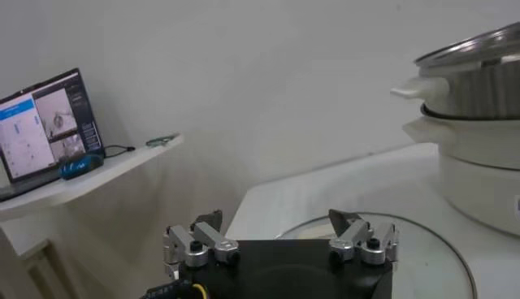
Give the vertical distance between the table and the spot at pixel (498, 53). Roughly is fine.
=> 0.21 m
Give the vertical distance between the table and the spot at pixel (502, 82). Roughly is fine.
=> 0.18 m
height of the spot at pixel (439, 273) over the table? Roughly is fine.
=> 0.00 m
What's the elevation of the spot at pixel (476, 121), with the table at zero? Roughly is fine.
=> 0.14 m
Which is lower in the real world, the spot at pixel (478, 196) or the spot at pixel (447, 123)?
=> the spot at pixel (478, 196)
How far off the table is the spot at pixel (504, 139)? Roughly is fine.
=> 0.12 m
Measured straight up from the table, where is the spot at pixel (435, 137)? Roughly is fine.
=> 0.12 m
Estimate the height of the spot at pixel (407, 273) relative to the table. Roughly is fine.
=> 0.00 m
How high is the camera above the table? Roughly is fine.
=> 0.25 m
